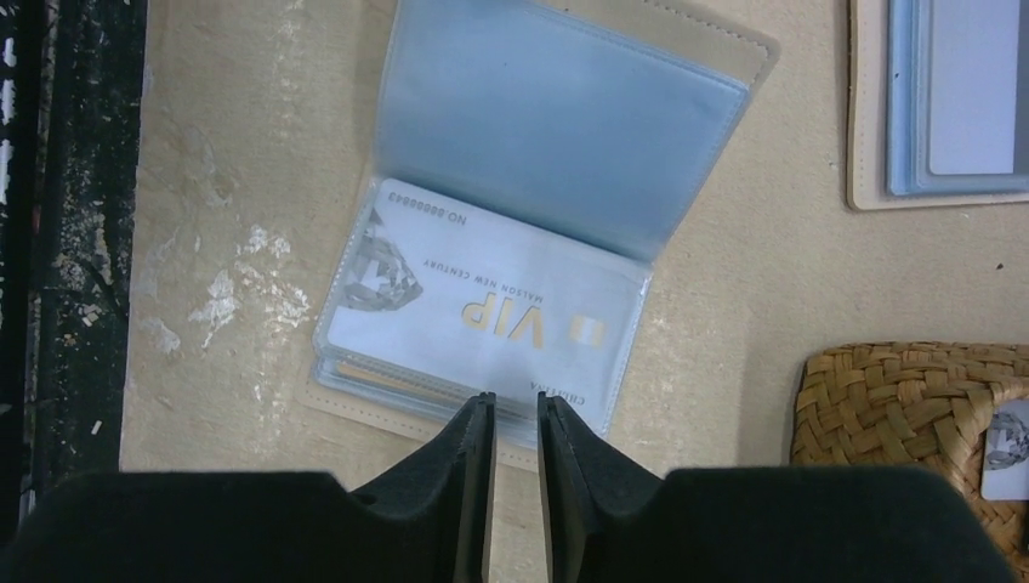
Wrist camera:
How long is the silvery card @ 481,304 physically? Tell me briefly.
Answer:
close to 94 mm
Ignore everything else; how wide is the silvery card @ 481,304? Tell me briefly.
Answer:
It measures about 57 mm.
How far is the silvery card @ 481,304 from where the picture was taken? Tell me briefly.
Answer:
Approximately 164 mm.
